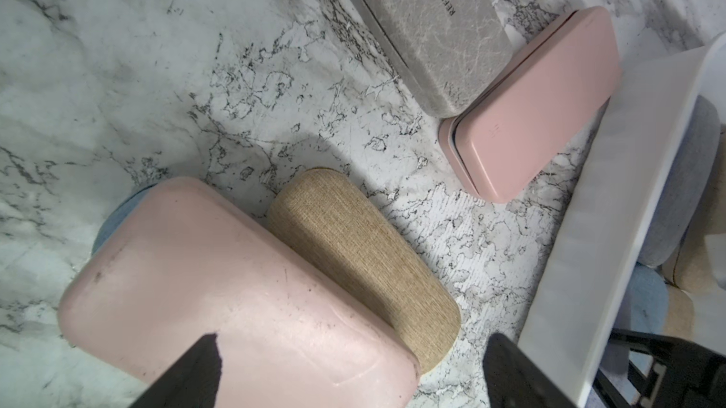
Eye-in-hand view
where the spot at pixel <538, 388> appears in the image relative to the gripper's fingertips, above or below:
below
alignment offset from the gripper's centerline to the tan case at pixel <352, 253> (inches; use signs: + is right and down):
0.2, 1.4
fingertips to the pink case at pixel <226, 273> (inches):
2.4
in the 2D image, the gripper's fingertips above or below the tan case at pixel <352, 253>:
below
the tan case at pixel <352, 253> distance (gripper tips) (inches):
3.5
